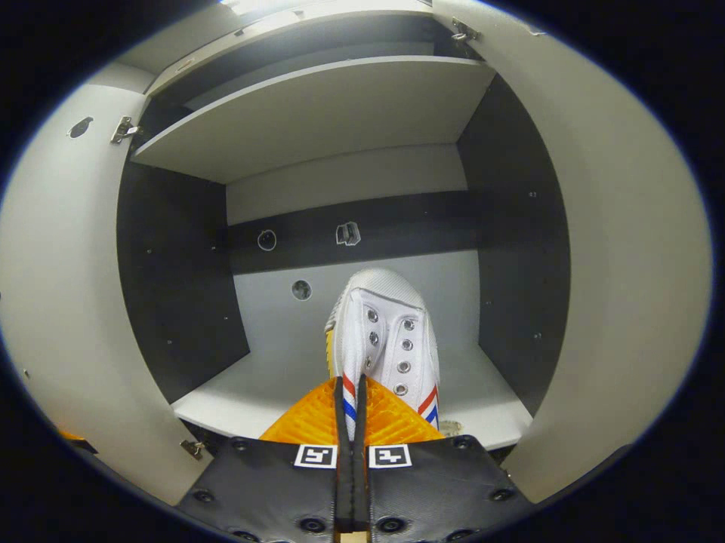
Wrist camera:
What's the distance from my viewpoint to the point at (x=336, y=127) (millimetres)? About 298 millimetres from the camera.
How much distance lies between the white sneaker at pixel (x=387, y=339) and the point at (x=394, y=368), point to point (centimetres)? roughly 2.4 centimetres
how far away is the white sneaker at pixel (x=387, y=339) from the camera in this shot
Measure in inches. Maybe 6.3 inches.
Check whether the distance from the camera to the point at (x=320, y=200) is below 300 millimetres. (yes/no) no
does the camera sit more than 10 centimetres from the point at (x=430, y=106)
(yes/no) yes
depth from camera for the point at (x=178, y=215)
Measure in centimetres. The depth is 31.6 centimetres.
